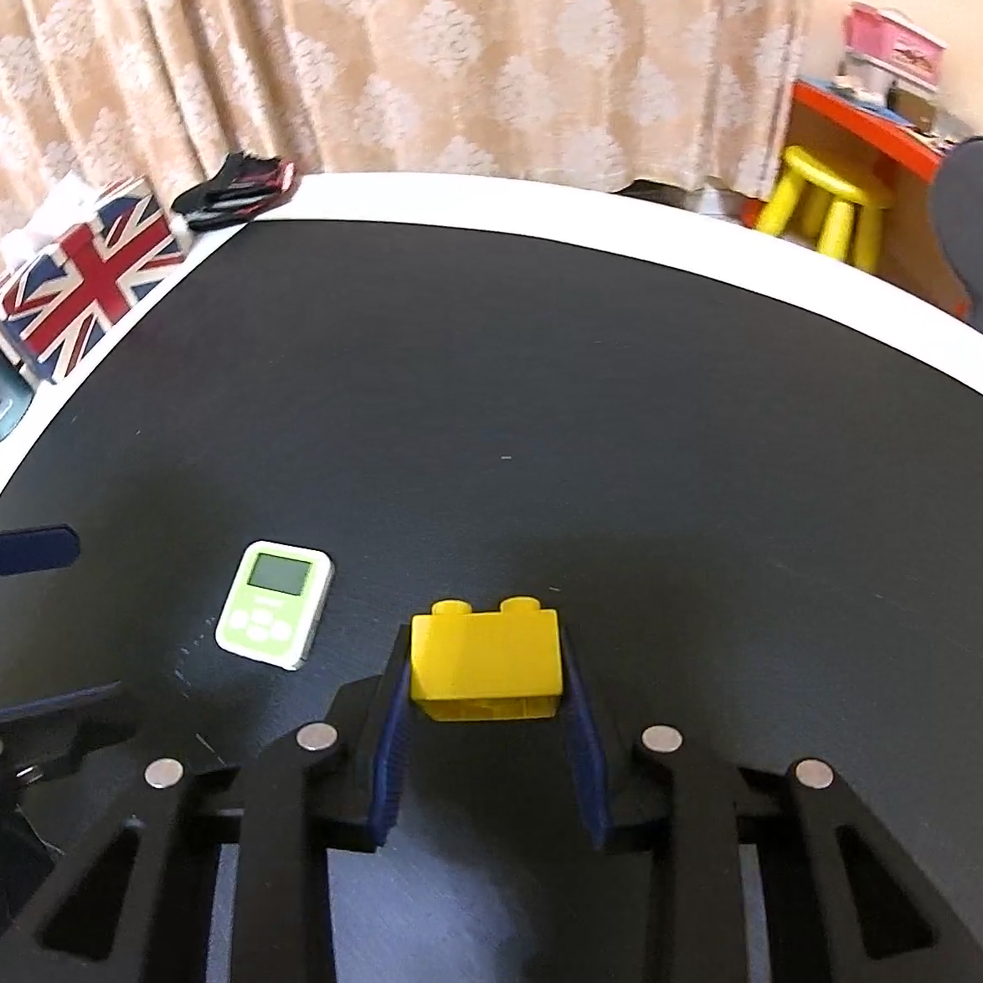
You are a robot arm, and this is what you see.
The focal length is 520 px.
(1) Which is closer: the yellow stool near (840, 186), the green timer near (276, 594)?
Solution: That's the green timer.
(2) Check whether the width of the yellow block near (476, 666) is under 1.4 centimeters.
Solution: no
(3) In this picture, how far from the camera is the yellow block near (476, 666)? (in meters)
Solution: I'd say 0.103 meters.
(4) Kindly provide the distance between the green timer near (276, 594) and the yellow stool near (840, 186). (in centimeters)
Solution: Looks like 128.8 centimeters.
